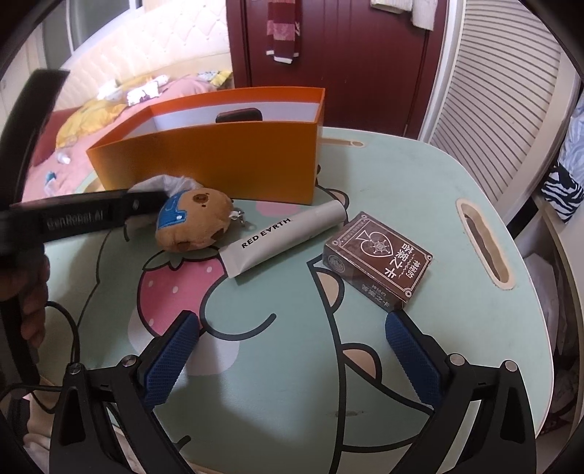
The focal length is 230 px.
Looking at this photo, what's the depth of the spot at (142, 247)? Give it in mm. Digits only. 148
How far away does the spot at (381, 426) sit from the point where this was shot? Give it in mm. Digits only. 78
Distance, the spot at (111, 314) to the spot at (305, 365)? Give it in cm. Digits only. 13.2
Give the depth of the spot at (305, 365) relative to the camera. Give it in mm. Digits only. 101
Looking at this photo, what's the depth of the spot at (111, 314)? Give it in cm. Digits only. 11.2
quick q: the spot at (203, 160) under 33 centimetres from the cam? Yes
